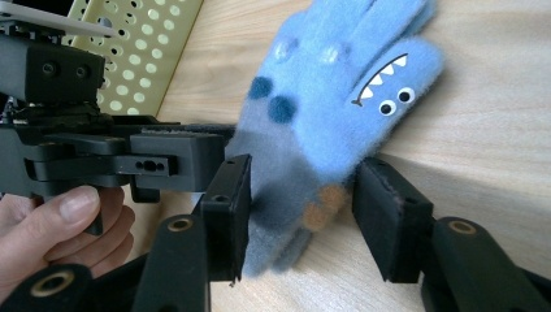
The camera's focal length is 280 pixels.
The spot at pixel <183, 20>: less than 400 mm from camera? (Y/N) Y.
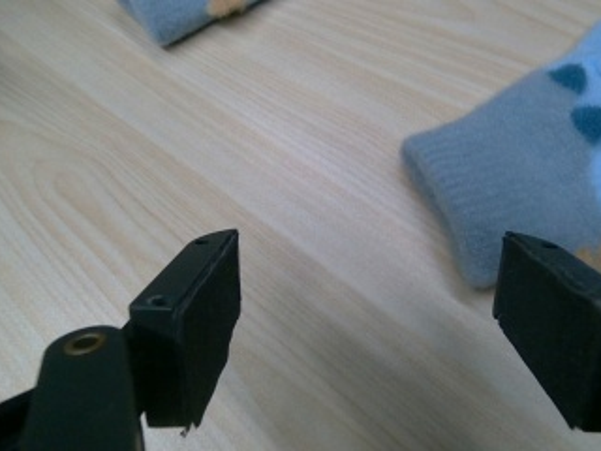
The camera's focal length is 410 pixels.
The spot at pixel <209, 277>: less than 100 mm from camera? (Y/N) Y.
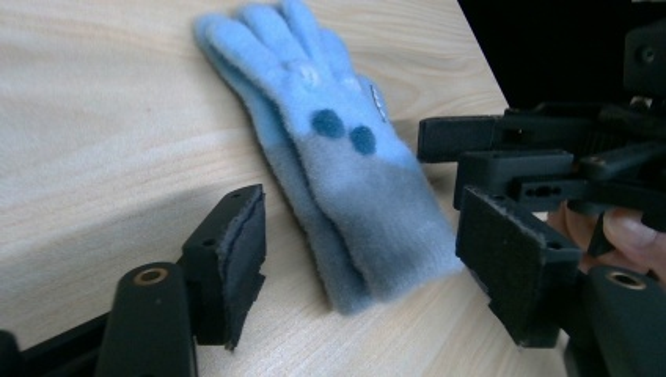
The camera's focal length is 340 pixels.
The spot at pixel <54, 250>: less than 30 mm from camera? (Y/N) N.
